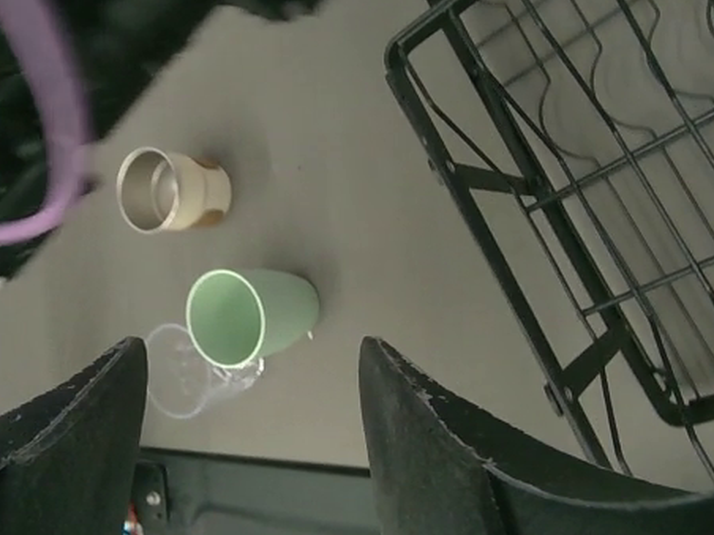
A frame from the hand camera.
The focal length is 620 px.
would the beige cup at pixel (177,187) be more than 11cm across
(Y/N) N
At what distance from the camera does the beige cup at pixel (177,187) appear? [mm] 540mm.
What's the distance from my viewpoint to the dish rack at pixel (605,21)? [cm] Depth: 40.1cm.
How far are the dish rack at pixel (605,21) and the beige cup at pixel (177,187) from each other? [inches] Somewhere around 13.5in.
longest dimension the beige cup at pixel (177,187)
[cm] 10.8cm end to end.
